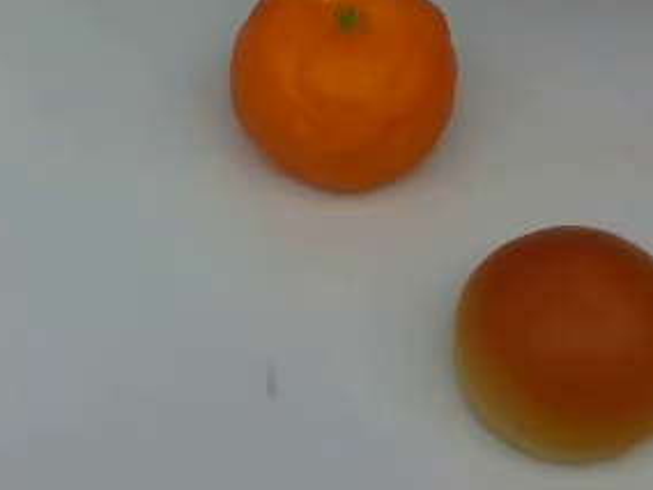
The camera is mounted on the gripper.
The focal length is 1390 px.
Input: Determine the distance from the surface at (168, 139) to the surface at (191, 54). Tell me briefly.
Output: The 3D distance between the surface at (168, 139) and the surface at (191, 54) comes to 3.8 cm.
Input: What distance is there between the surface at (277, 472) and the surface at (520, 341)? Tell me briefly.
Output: The real-world distance between the surface at (277, 472) and the surface at (520, 341) is approximately 7.4 cm.
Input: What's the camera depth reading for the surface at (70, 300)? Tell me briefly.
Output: The z-distance from the camera to the surface at (70, 300) is 40.5 cm.
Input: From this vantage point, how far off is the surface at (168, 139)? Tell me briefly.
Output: The surface at (168, 139) has a depth from the camera of 44.4 cm.
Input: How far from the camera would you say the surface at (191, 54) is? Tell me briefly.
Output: The surface at (191, 54) has a depth from the camera of 46.6 cm.
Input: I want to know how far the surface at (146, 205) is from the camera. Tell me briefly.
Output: Relative to the camera, the surface at (146, 205) sits at a depth of 42.8 cm.
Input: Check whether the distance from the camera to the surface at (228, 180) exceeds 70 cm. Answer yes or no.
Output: No.
